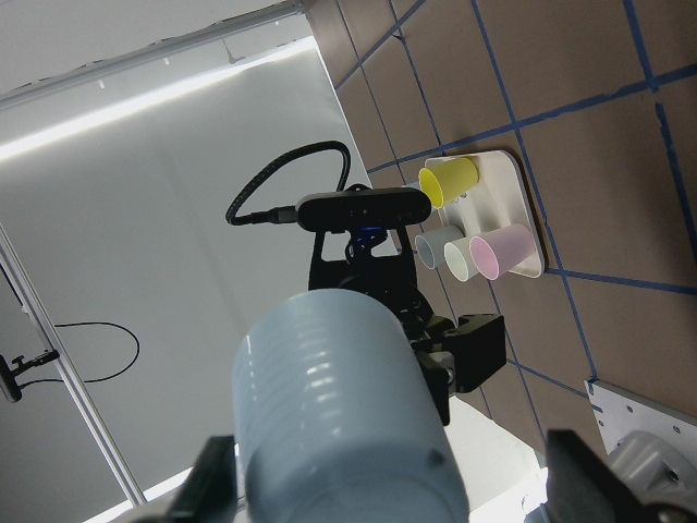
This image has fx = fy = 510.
So is the spot at <562, 111> further from the camera than 33 cm, would you say? Answer in JSON.
Answer: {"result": true}
what depth is the spot at <402, 338> at
(Unit: centimeters) Answer in JSON.
Answer: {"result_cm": 17.9}
From the camera's point of view, is the spot at <479, 158> more than 100 cm away? Answer in JSON.
Answer: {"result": false}
Does the spot at <548, 402> appear deeper in the image than the spot at <358, 465>? Answer in JSON.
Answer: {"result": true}
How much distance separates the camera from the spot at <423, 475> in centimeters? Answer in JSON.
Answer: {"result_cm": 12.8}
what is distance of the spot at <200, 34> to the camera
(Unit: centimeters) Answer in JSON.
Answer: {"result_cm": 134.4}
